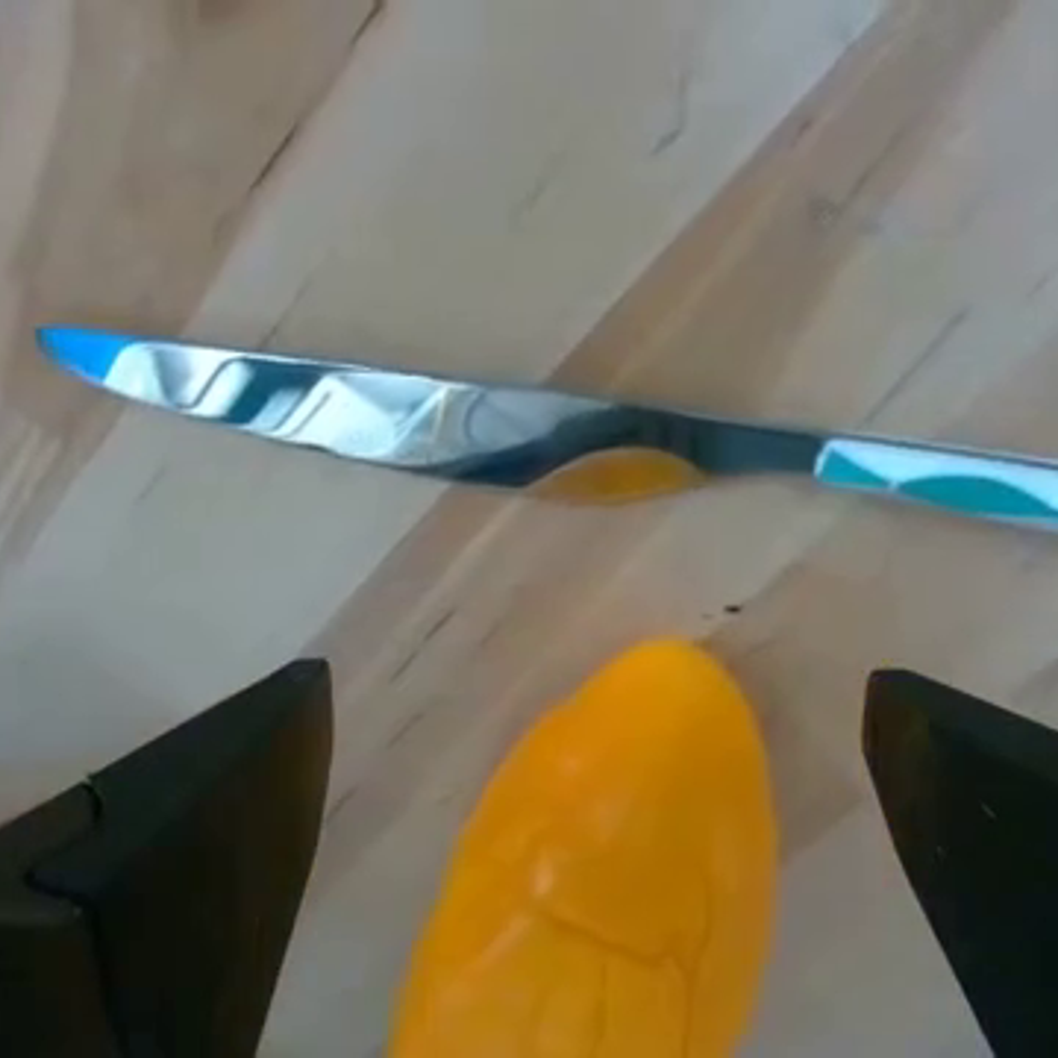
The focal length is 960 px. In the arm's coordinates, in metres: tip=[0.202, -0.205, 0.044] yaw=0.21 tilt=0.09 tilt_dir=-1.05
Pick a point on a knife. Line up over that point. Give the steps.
Knife: pixel (742, 454)
Where the gripper would land: (571, 540)
Offset right in the image ≈ 0.024 m
Offset up in the image ≈ 0.016 m
Image right, in the arm's axes = (cos(yaw), sin(yaw)) = (cos(0.21), sin(0.21)) = (0.978, 0.208)
Image up, in the arm's axes = (-sin(yaw), cos(yaw)) = (-0.208, 0.978)
Move = offset right × image right + offset up × image up = 0.024 × (0.978, 0.208) + 0.016 × (-0.208, 0.978) = (0.020, 0.021) m
Goal = tip + move = (0.202, -0.205) + (0.020, 0.021) = (0.222, -0.184) m
Length of the move = √(0.020² + 0.021²) = 0.029 m
Lined up before the move (within 0.02 m)? 0.029 ≥ 0.02, so no
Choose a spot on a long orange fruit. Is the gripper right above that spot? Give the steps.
Long orange fruit: pixel (601, 847)
Where the gripper would land: (571, 540)
Offset right in the image ≈ 0.002 m
Offset up in the image ≈ -0.026 m
Image right, in the arm's axes = (cos(yaw), sin(yaw)) = (cos(0.21), sin(0.21)) = (0.978, 0.208)
Image up, in the arm's axes = (-sin(yaw), cos(yaw)) = (-0.208, 0.978)
Move = offset right × image right + offset up × image up = 0.002 × (0.978, 0.208) + (-0.026) × (-0.208, 0.978) = (0.007, -0.025) m
Goal = tip + move = (0.202, -0.205) + (0.007, -0.025) = (0.209, -0.230) m
Length of the move = √(0.007² + (-0.025)²) = 0.026 m
Lined up (within 0.02 m)? 0.026 ≥ 0.02, so no
